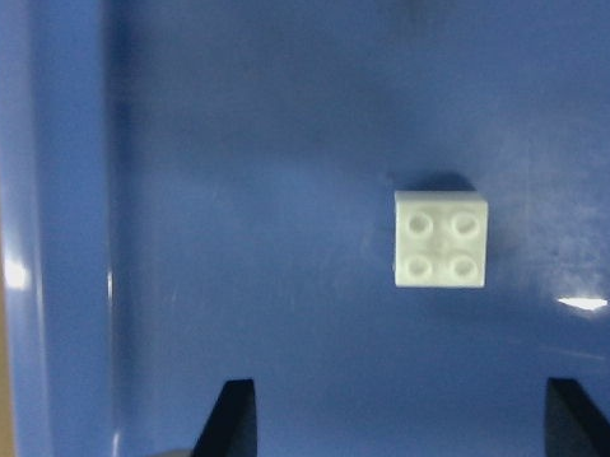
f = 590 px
Operator: I'm about to grab the block. How wide is it?
Robot: 1.4 inches wide.
Operator: What's the depth of the blue tray in this frame?
Robot: The depth is 9.3 inches.
Operator: Tell me the distance between the camera and the block.
Robot: Estimated at 9.2 inches.
